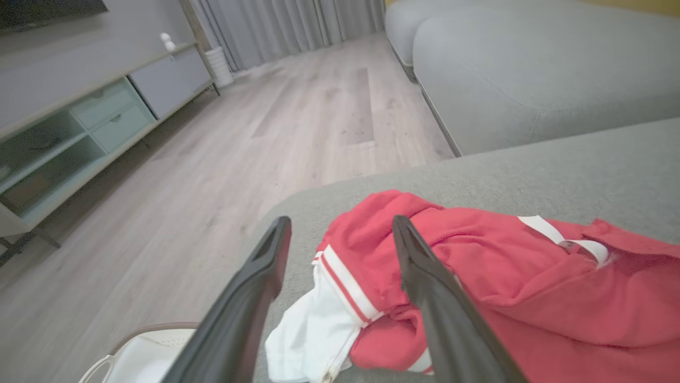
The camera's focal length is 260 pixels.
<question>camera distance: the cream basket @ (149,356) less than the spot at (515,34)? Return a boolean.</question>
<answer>true</answer>
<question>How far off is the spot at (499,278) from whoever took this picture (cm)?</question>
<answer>14.9 cm</answer>
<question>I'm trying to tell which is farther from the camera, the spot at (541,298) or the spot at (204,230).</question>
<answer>the spot at (204,230)</answer>
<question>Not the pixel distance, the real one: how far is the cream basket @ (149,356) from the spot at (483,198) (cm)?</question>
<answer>70.0 cm</answer>
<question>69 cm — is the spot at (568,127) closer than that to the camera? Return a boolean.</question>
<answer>true</answer>
